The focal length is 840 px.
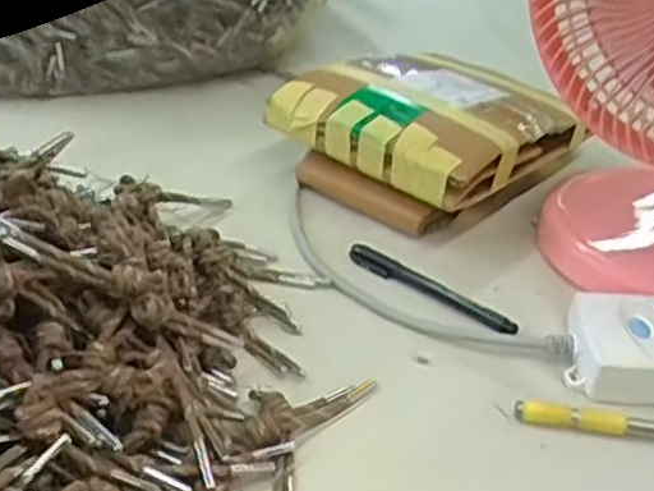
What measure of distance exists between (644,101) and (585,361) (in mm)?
194

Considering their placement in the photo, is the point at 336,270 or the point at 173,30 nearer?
the point at 336,270

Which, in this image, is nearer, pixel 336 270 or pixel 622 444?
pixel 622 444

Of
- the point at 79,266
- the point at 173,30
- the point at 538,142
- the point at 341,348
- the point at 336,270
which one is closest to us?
the point at 79,266

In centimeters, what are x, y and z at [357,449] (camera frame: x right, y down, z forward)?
(1.6, 10.8, 44.3)

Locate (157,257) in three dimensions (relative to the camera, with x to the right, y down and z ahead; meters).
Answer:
(-0.095, 0.007, 0.475)

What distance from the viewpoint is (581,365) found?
488 millimetres

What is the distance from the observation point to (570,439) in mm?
449

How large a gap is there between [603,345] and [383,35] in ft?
2.218

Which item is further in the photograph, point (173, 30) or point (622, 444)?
point (173, 30)

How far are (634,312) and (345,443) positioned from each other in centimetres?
20.4

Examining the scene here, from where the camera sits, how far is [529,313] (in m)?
0.543

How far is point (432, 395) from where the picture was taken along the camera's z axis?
481 millimetres

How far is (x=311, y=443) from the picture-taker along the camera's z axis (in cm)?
44.3

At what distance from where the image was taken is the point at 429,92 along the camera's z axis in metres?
0.675

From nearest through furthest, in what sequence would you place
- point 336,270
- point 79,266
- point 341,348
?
point 79,266
point 341,348
point 336,270

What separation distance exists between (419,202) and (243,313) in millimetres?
162

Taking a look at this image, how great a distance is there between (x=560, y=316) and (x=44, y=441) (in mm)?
326

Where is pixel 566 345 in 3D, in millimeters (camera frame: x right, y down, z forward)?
(146, 61, 506)

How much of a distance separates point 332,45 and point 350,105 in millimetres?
411

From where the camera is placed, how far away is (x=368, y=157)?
0.623 metres

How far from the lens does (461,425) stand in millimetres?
465

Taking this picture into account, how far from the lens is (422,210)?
606mm
